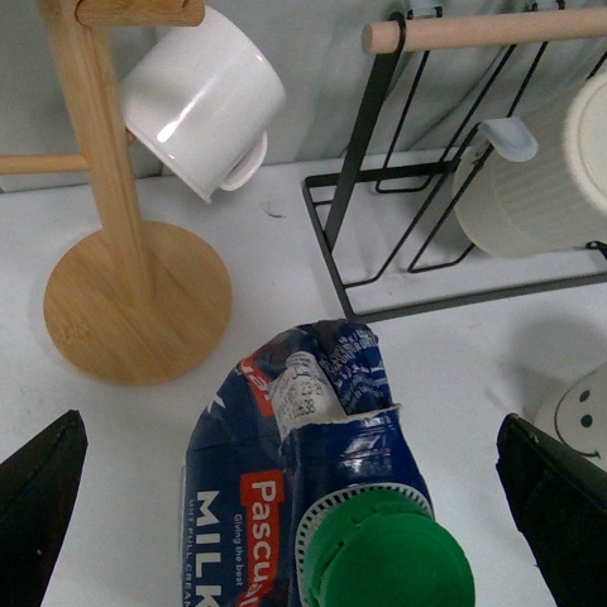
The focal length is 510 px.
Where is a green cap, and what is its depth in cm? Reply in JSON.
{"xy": [378, 553], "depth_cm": 8.8}
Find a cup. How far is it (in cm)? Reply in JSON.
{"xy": [201, 100], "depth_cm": 22.7}
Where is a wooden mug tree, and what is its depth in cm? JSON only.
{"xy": [137, 306], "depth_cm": 33.4}
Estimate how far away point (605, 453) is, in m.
0.256
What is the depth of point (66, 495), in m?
0.090
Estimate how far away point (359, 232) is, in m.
0.391
